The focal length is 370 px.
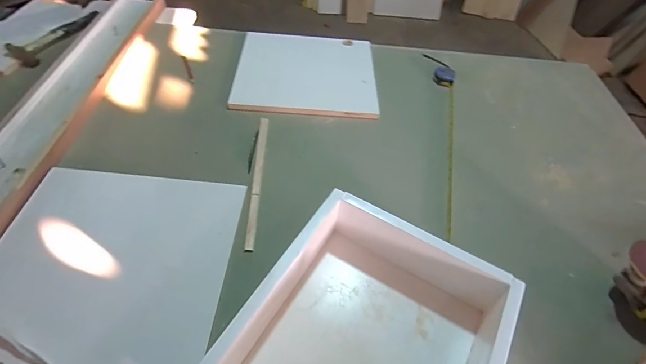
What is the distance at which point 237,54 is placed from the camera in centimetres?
115.8

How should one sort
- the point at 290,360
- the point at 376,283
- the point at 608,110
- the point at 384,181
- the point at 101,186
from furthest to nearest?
the point at 608,110 → the point at 384,181 → the point at 101,186 → the point at 376,283 → the point at 290,360

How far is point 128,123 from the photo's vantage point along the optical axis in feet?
3.10

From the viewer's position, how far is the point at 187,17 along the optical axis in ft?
4.50

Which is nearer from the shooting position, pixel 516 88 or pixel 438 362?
pixel 438 362

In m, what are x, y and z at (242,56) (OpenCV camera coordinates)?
(-0.249, -0.390, 1.153)

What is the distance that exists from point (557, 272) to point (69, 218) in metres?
1.01

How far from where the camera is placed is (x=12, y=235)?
0.70 meters

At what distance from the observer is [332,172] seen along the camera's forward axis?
94.6cm

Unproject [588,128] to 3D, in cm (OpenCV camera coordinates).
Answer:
(73.0, -14.6, 102.1)

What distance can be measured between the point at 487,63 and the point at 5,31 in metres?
1.55

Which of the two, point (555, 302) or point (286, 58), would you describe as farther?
point (286, 58)

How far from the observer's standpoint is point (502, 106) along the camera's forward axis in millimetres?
1238

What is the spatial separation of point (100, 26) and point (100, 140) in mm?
537

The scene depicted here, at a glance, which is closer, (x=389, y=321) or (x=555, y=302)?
(x=389, y=321)

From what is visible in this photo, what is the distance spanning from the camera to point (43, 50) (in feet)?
3.67

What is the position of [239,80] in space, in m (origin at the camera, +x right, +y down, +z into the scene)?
(-0.240, -0.292, 1.076)

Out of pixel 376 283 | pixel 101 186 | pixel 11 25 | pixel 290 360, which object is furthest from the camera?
pixel 11 25

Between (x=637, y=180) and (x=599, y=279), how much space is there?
0.41 meters

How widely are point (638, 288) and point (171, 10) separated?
5.129 ft

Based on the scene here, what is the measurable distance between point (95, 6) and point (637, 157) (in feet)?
5.71

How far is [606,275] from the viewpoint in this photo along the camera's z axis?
2.456 ft

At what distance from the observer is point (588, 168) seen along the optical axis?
97.6cm
